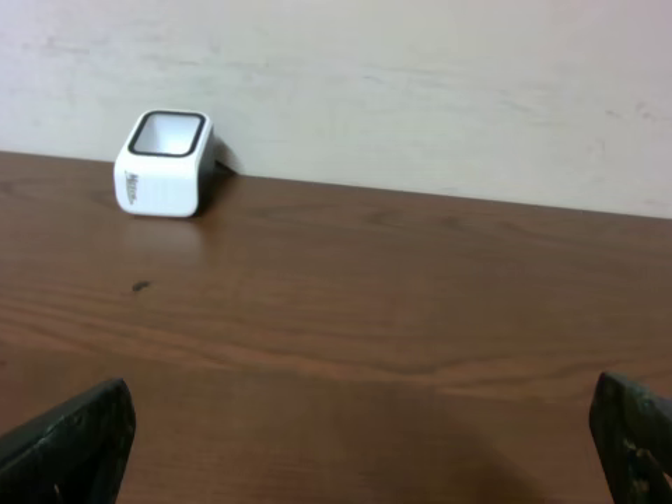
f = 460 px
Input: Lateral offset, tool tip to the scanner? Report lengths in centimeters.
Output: left: 19.9 cm
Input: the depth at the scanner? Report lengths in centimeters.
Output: 47.3 cm
